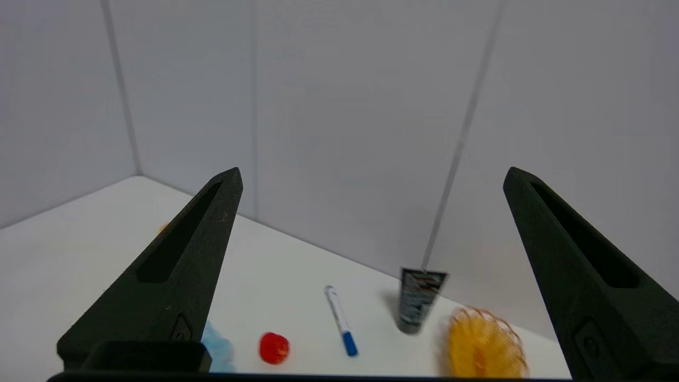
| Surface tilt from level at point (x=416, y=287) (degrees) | 80 |
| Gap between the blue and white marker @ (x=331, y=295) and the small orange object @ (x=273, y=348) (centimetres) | 9.1 |
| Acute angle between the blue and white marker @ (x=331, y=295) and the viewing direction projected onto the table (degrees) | 20 |
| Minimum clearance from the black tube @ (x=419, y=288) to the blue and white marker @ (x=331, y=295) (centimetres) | 8.0 |
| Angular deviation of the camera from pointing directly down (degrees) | 60 |
